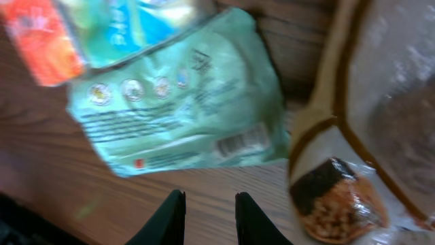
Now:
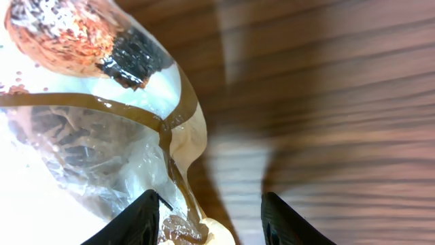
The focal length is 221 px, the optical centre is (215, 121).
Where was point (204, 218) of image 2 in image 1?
out of view
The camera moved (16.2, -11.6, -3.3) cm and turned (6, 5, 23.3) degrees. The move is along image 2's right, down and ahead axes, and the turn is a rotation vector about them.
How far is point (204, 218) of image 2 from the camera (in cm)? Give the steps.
In image 1: out of view, so can't triangulate
Estimated depth ~ 10.8 cm
